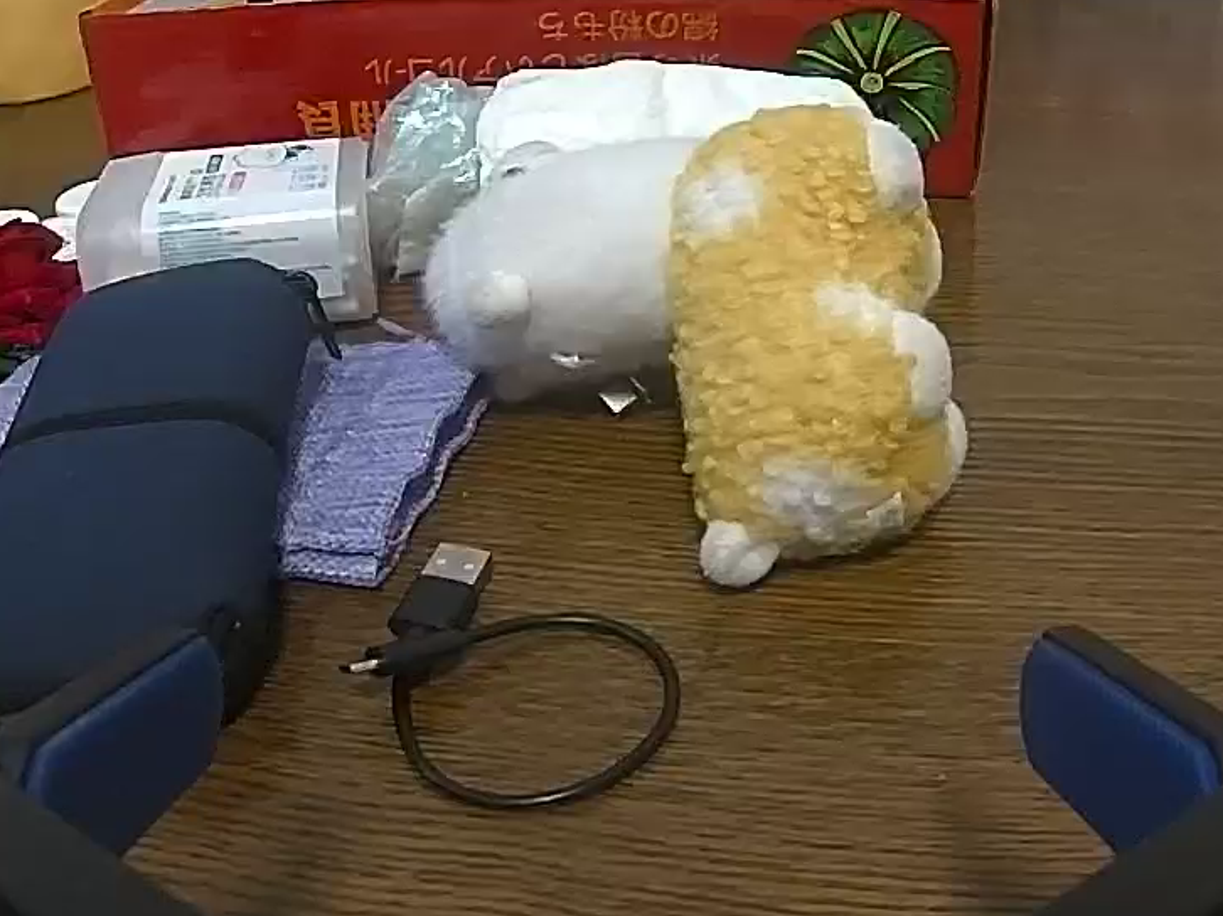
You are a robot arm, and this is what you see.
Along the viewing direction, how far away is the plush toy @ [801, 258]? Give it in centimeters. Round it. The plush toy @ [801, 258] sits about 25 cm away.
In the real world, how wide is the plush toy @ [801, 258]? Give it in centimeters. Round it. I'd put it at 5 cm.
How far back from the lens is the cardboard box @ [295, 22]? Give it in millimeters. Estimated at 413 mm.
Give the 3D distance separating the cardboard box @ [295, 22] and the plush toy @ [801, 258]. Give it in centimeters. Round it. Just about 24 cm.
